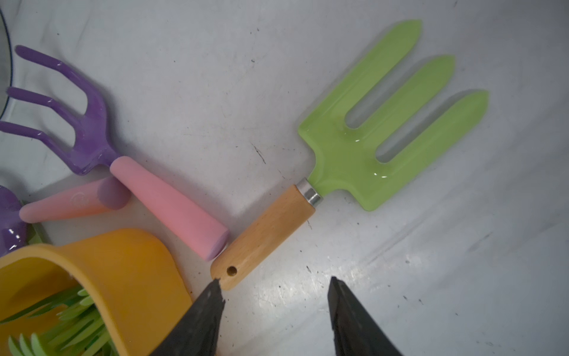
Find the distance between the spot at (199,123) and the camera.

Approx. 15.0 cm

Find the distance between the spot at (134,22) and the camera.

Approx. 15.2 cm

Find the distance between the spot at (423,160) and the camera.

Approx. 11.9 cm

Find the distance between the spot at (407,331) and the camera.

Approx. 13.7 cm

